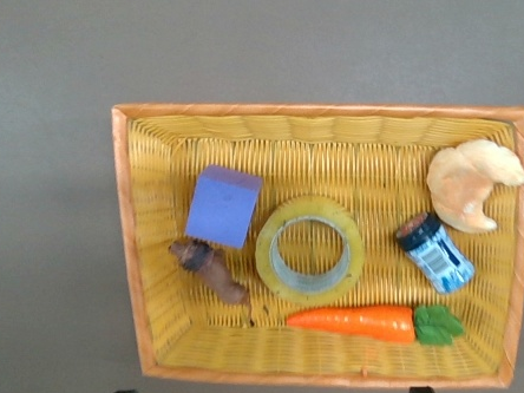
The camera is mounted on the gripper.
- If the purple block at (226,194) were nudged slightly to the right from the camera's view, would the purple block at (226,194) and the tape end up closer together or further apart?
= closer together
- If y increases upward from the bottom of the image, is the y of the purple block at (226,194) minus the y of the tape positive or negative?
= positive
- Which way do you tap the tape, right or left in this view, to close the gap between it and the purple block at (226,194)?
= left
